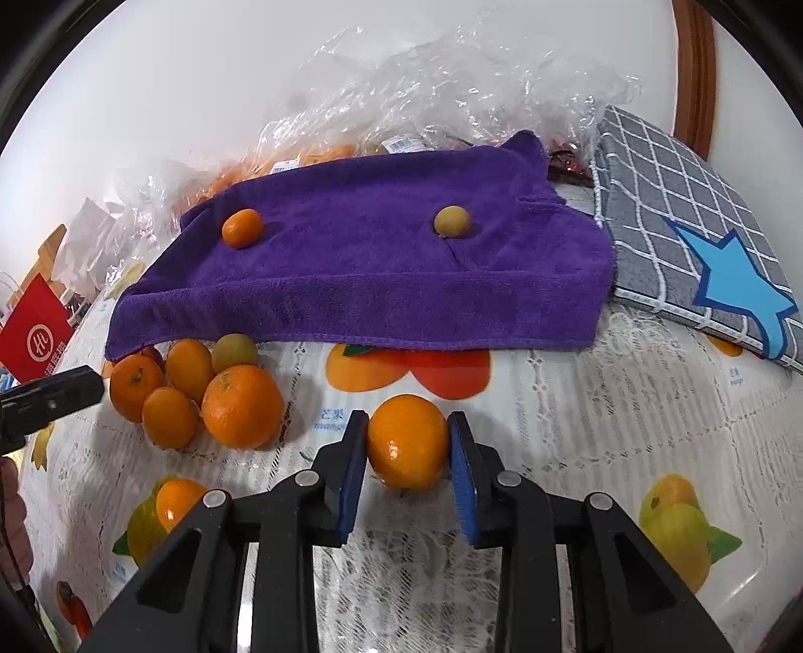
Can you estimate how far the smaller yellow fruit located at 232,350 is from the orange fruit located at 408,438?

10.7 cm

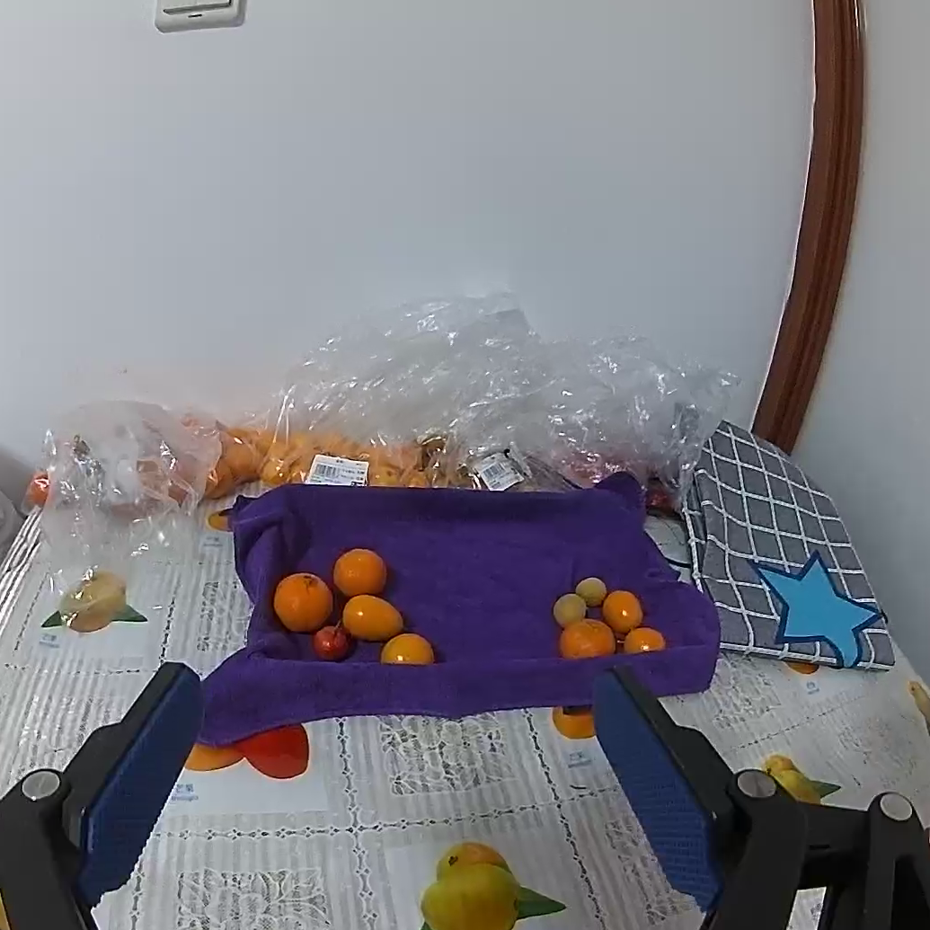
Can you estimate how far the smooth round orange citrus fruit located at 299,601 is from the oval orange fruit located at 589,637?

20.7 cm

